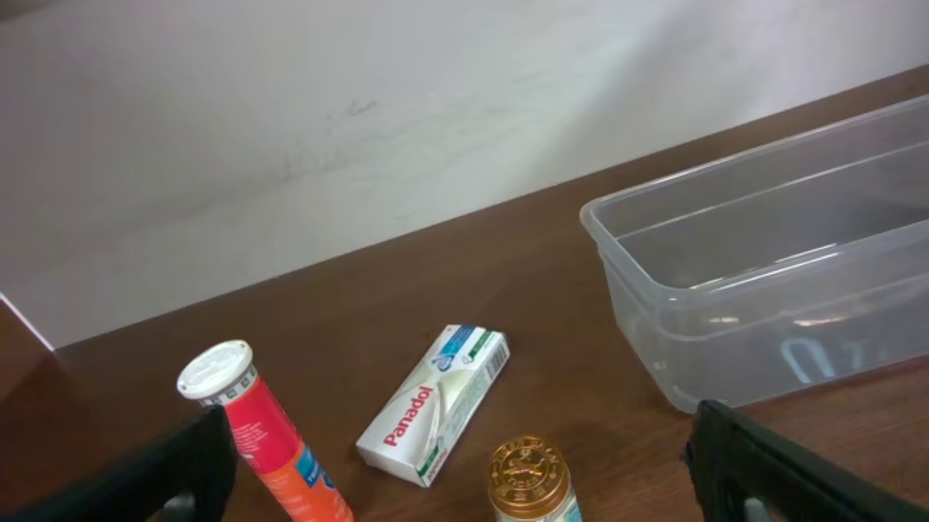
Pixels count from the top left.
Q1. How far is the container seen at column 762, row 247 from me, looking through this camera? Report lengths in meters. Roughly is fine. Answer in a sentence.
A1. The distance between the lens and the container seen at column 762, row 247 is 0.36 m.

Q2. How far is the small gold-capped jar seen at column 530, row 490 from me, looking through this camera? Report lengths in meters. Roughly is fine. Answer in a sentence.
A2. The distance between the lens and the small gold-capped jar seen at column 530, row 490 is 0.21 m.

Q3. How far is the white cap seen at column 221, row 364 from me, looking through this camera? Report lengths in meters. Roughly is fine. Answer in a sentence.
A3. The distance between the lens and the white cap seen at column 221, row 364 is 0.20 m.

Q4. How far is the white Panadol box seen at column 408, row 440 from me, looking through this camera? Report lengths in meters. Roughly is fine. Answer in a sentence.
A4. The distance between the lens and the white Panadol box seen at column 408, row 440 is 0.29 m.

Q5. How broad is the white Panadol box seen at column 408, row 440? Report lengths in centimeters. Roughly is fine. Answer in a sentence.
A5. In reality, the white Panadol box seen at column 408, row 440 is 5 cm wide.

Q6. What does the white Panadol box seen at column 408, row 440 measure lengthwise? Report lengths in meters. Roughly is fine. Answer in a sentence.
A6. The actual length of the white Panadol box seen at column 408, row 440 is close to 0.12 m.

